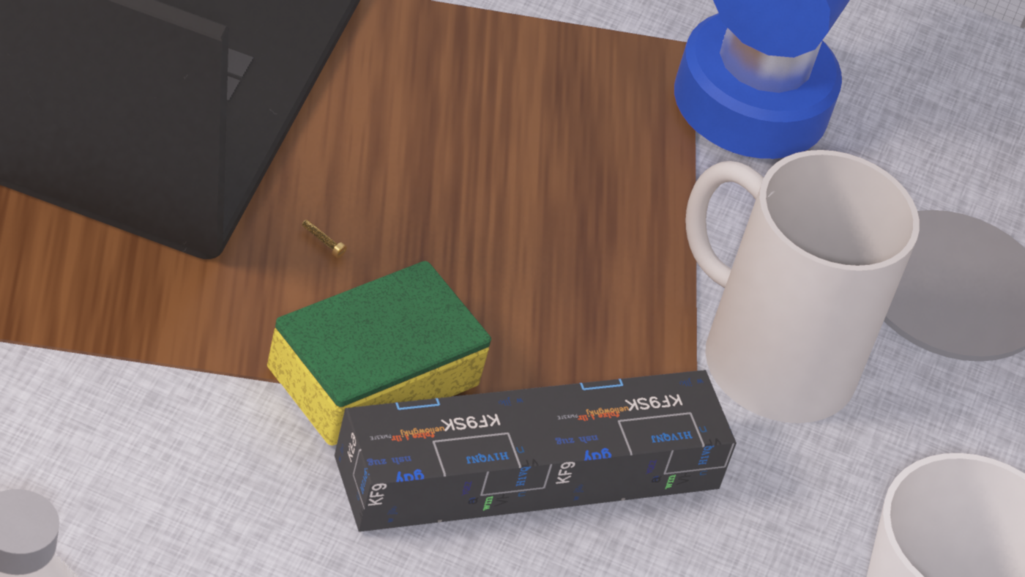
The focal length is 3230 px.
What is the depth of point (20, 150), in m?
1.53
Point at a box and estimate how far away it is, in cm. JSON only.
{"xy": [532, 449], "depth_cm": 146.9}
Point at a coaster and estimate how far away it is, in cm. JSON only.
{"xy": [962, 290], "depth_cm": 163.9}
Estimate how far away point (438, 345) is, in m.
1.50
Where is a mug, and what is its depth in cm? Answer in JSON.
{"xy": [794, 299], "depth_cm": 150.2}
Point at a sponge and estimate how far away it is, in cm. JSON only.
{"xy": [378, 347], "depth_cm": 149.5}
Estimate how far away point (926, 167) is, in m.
1.70
